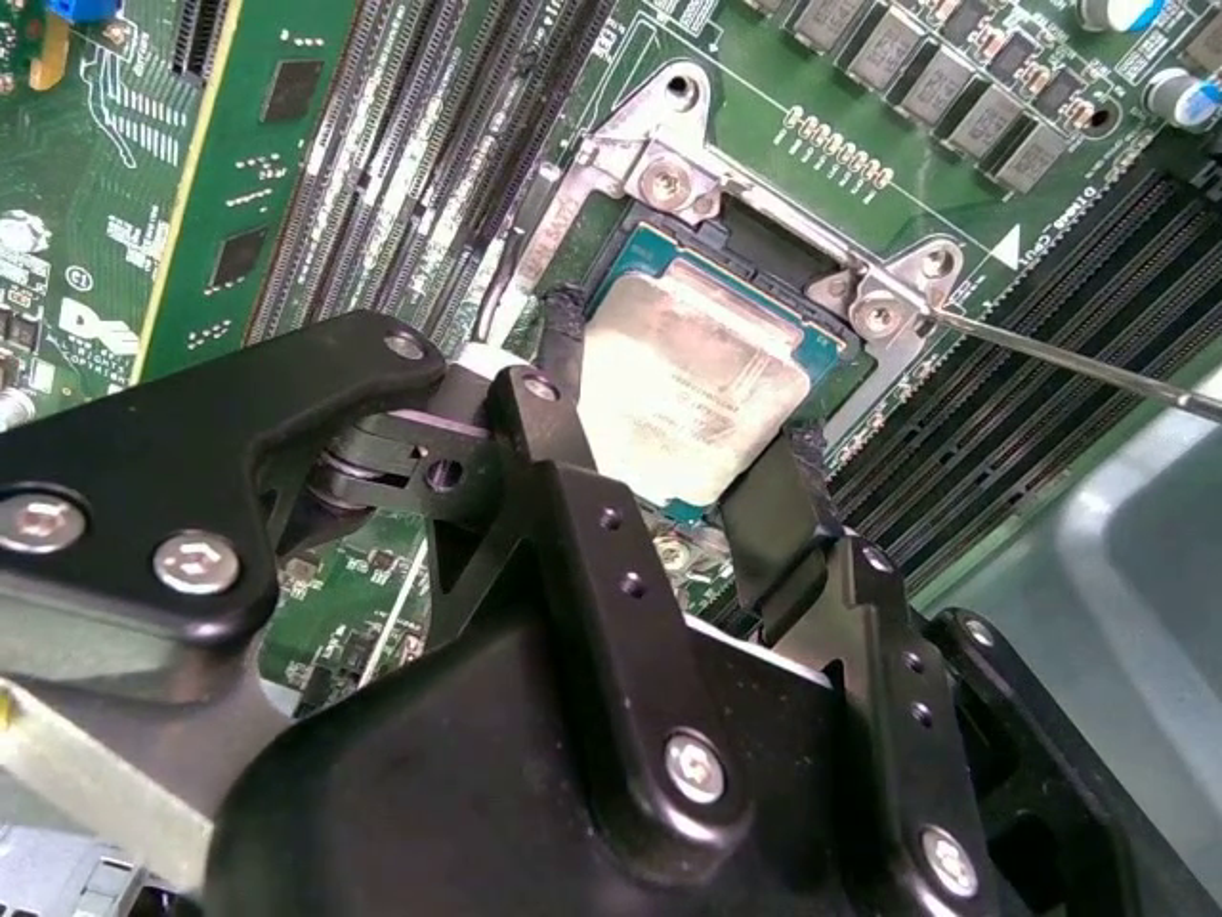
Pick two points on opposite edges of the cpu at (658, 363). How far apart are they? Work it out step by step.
True size ≈ 4.3 cm
Edges: (587, 322), (776, 431)
Apparent size = √((776 − 587)² + (431 − 322)²) = 218 px
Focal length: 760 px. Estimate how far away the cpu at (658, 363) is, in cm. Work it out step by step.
Distance = focal length × true size ÷ apparent size = 760 × 4.3 ÷ 218 = 15.0 cm
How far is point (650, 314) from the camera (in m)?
0.137
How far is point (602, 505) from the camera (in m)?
0.086
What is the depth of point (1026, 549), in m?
0.172
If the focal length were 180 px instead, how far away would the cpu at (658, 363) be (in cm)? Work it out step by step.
Distance = focal length × true size ÷ apparent size = 180 × 4.3 ÷ 218 = 3.6 cm
